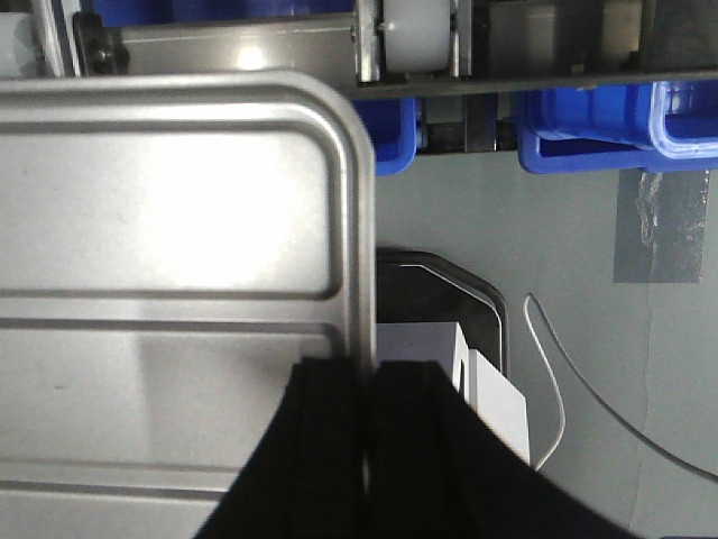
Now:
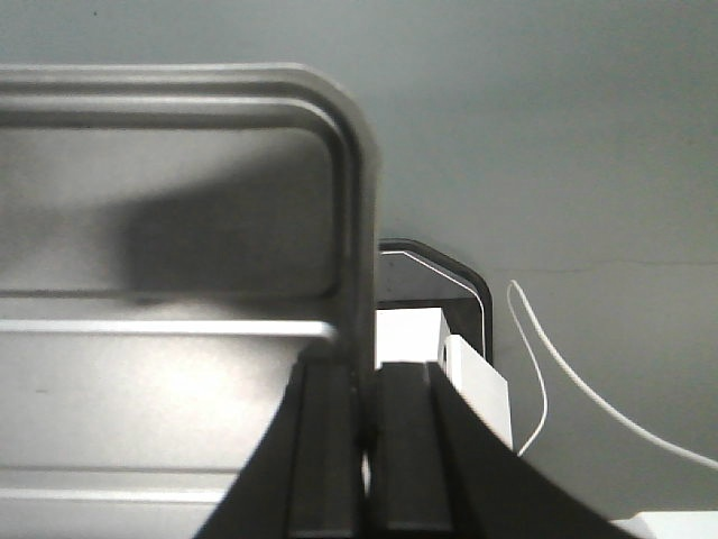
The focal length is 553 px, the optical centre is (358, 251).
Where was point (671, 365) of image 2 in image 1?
[695, 382]
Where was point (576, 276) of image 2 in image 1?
[596, 290]
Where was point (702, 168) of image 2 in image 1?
out of view
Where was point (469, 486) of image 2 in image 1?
on the gripper
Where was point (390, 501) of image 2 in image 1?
on the gripper
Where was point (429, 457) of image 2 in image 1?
on the gripper
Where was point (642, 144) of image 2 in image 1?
hidden
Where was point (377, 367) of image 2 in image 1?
on the gripper
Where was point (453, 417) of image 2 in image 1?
on the gripper
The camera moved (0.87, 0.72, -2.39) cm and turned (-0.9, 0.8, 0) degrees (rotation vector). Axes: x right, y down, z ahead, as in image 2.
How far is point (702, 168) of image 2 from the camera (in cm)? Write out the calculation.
Same point in image 1: out of view, so can't triangulate
Depth by eye ≈ 93.8 cm
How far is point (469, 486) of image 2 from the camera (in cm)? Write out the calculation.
Same point in image 1: it moves with the camera, so can't triangulate
Depth by eye ≈ 7.8 cm
